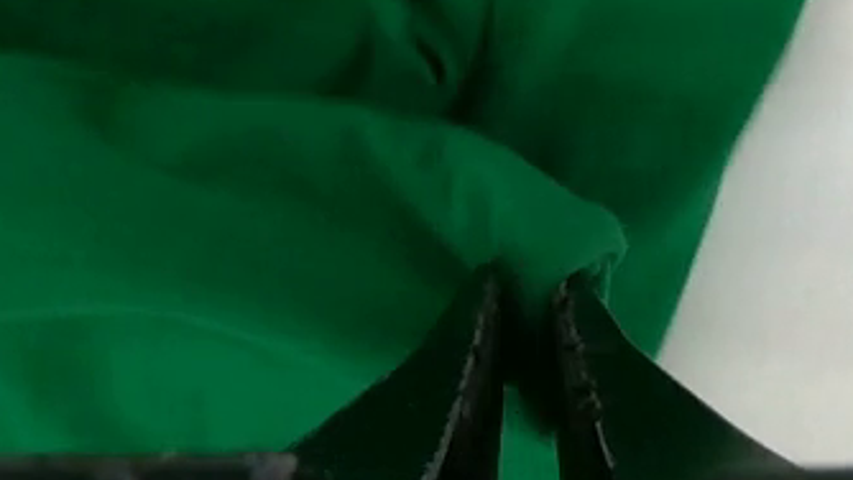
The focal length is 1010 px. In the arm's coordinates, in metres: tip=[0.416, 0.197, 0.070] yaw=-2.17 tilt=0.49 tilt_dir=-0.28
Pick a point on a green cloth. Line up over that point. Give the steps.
Green cloth: at (164, 21)
Where the gripper would land: (529, 262)
Gap right in the picture ≈ -0.076 m
Gap up in the picture ≈ 0.022 m
Picture right, in the arm's axes = (cos(yaw), sin(yaw)) = (cos(-2.17), sin(-2.17)) = (-0.564, -0.826)
Picture up, in the arm's axes = (-sin(yaw), cos(yaw)) = (0.826, -0.564)
Move = gap right · picture right + gap up · picture up = -0.076 · (-0.564, -0.826) + 0.022 · (0.826, -0.564) = (0.061, 0.050) m
New position = tip + move = (0.416, 0.197) + (0.061, 0.050) = (0.477, 0.247) m
Distance to move = √(0.061² + 0.050²) = 0.079 m
Lined up to begin with (within 0.02 m)? 0.079 ≥ 0.02, so no
